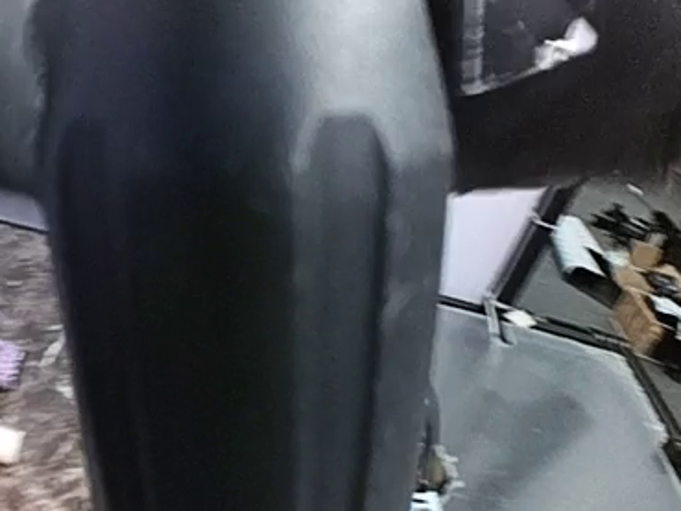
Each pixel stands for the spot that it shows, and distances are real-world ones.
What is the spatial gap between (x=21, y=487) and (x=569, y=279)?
11.217 feet

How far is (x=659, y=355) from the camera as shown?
9.264ft

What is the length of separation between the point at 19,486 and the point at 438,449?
14.78 inches

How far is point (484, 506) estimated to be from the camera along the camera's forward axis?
1.770ft

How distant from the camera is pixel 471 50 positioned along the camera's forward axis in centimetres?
9.8

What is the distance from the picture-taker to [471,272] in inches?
33.11

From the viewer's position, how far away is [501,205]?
78.9 cm

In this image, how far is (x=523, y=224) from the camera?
80.4 cm

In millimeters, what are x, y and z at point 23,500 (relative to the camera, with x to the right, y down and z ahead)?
(-214, 168, 372)

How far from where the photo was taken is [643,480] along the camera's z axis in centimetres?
66.4

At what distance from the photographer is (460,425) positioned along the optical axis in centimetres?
62.6

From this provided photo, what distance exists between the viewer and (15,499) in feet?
1.22

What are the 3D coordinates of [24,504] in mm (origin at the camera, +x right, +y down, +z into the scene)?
(-212, 171, 371)

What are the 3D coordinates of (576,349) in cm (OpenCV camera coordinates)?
(34.5, 13.0, 87.1)

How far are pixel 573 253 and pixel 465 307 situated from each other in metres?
3.04

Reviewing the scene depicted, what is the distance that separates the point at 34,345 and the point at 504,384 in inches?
20.35
